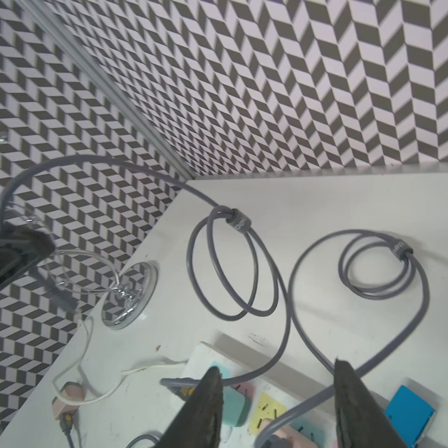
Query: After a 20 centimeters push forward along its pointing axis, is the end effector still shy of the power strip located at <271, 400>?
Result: No.
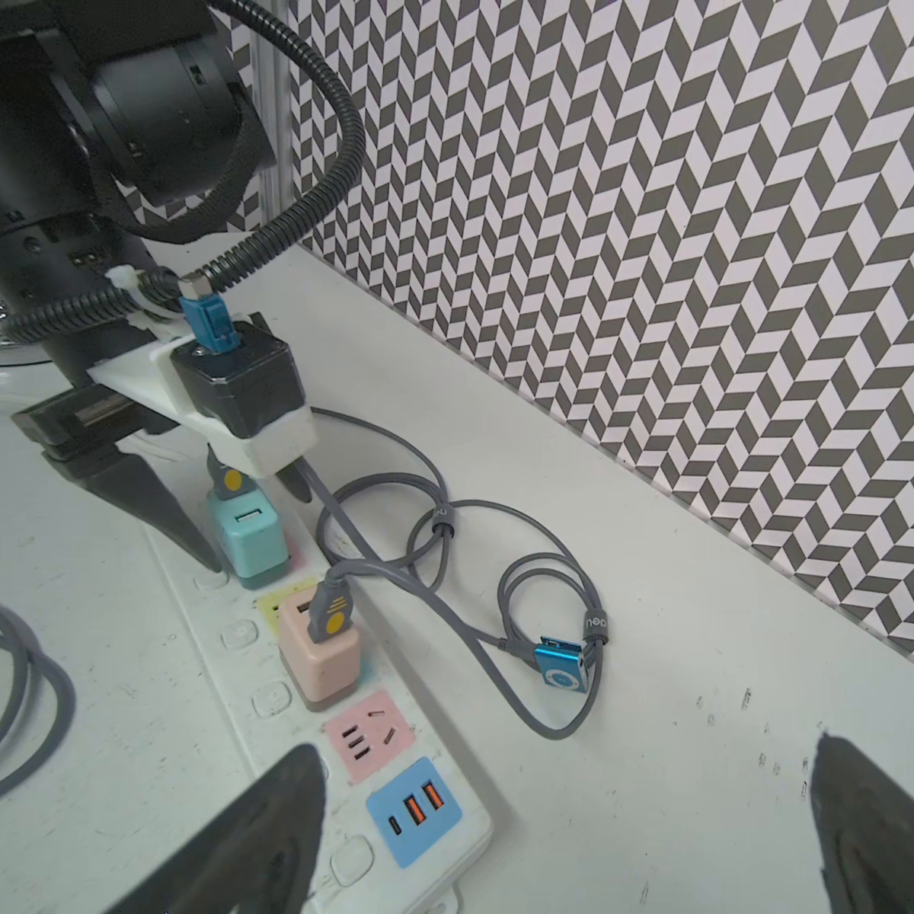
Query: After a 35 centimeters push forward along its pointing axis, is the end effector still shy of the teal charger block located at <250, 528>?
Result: No.
